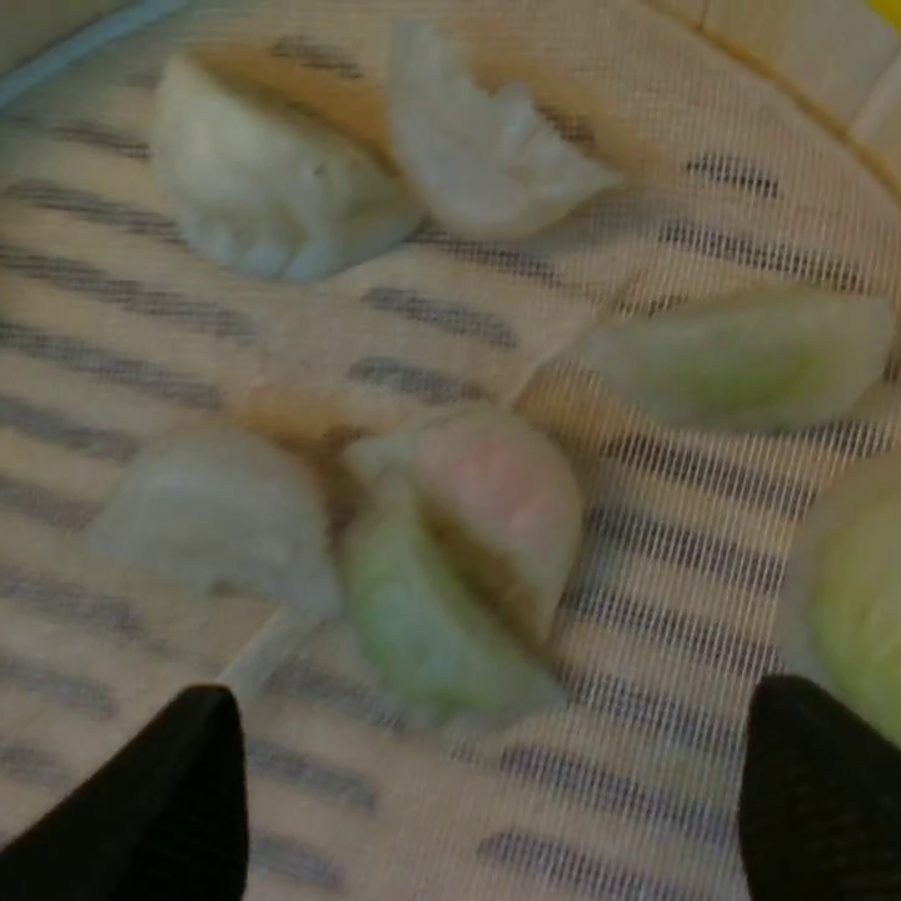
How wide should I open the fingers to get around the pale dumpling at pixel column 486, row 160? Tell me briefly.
Probably around 2.5cm.
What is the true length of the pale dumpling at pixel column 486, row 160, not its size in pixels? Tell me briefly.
Roughly 3.7cm at its longest.
